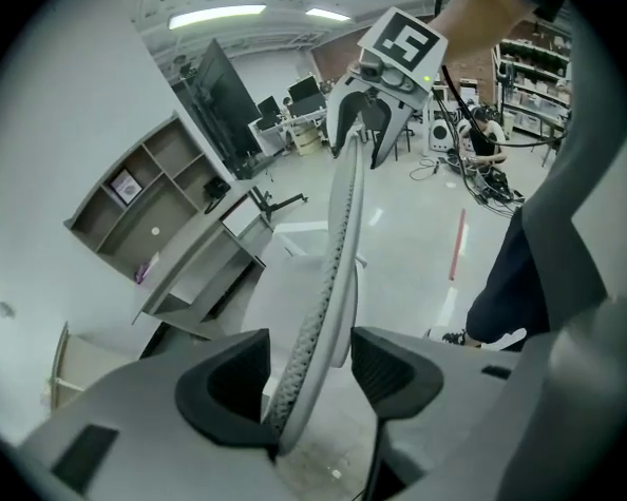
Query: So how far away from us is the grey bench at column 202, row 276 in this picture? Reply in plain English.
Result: The estimated depth of the grey bench at column 202, row 276 from the camera is 106.1cm.
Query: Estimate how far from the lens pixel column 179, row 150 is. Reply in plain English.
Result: Pixel column 179, row 150 lies at roughly 72.4cm from the camera.
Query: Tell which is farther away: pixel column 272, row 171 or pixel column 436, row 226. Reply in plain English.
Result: Of the two, pixel column 272, row 171 and pixel column 436, row 226, the farther is pixel column 272, row 171.
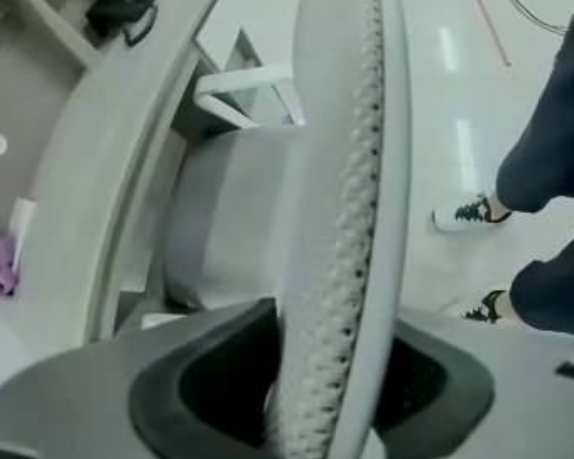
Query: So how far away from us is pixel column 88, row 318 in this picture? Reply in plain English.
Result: The estimated depth of pixel column 88, row 318 from the camera is 32.6cm.
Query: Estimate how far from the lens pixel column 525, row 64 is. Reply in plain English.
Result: Pixel column 525, row 64 lies at roughly 75.6cm from the camera.
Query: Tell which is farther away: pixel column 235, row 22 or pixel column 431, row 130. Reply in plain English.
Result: Of the two, pixel column 235, row 22 and pixel column 431, row 130, the farther is pixel column 431, row 130.
